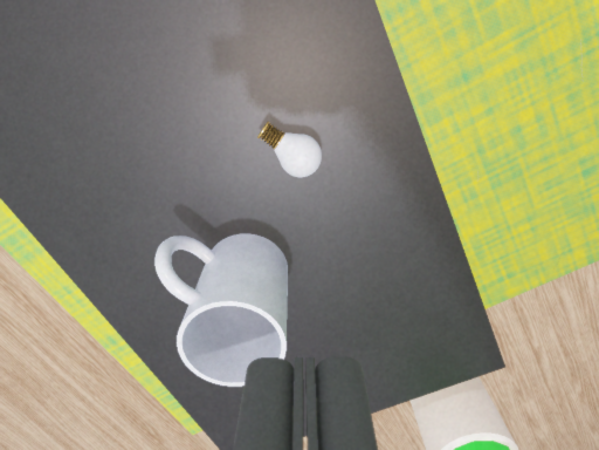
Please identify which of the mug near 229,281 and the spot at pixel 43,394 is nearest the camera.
the mug near 229,281
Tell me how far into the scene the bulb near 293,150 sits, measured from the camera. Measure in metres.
approximately 0.26 metres
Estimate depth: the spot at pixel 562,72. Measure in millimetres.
approximately 268 millimetres
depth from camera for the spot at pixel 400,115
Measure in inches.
approximately 11 inches
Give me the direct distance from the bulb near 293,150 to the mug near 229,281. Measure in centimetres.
approximately 9 centimetres
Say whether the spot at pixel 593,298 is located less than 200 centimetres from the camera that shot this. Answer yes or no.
yes
